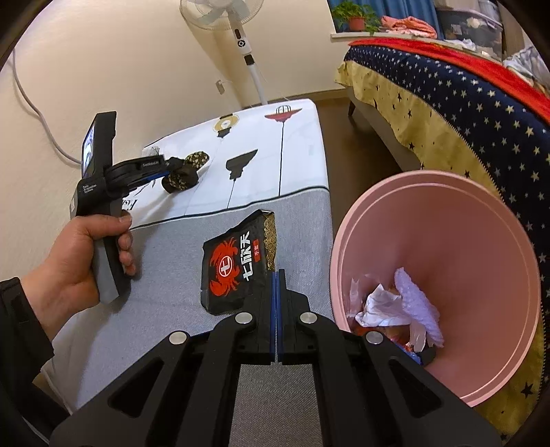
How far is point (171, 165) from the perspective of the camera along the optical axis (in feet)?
0.92

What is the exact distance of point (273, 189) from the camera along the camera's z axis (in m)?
0.25

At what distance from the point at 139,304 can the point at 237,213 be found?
160 millimetres

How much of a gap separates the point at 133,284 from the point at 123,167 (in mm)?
144

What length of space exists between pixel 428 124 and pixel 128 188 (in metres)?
0.48

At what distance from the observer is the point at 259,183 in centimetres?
26.3

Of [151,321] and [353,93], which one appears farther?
[353,93]

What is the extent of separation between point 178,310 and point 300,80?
153.0 centimetres

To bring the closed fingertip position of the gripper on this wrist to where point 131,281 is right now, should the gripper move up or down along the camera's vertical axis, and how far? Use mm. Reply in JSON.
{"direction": "down", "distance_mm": 36}

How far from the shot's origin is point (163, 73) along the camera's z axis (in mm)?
574

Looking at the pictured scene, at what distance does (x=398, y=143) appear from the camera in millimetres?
464

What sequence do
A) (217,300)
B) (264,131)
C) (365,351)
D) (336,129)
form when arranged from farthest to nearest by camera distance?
(336,129)
(264,131)
(217,300)
(365,351)

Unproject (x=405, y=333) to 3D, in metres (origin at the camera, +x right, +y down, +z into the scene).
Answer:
(0.209, 0.172, 0.258)

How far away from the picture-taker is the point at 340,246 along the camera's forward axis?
0.583ft

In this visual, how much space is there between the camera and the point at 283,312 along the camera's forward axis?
8.6 cm

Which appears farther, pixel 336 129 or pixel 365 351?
pixel 336 129

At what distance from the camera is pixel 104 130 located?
164 millimetres

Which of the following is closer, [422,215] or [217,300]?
[217,300]

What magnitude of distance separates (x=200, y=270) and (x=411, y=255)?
0.31 meters

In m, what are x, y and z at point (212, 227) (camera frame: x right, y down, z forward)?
(-0.072, 0.002, 0.239)

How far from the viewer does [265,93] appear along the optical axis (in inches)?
50.94

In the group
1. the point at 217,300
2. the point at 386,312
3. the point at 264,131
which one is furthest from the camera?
the point at 264,131

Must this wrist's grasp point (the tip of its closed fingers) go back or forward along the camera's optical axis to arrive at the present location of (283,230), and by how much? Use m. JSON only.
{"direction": "forward", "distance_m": 0.072}

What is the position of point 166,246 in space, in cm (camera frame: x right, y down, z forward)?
(-13.8, 2.7, 24.3)

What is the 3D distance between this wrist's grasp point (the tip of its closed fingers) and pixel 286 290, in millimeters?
29

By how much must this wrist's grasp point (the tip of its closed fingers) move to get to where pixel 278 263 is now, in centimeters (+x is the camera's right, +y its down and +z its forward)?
(0.2, -0.4, 5.0)

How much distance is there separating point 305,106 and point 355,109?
0.94m
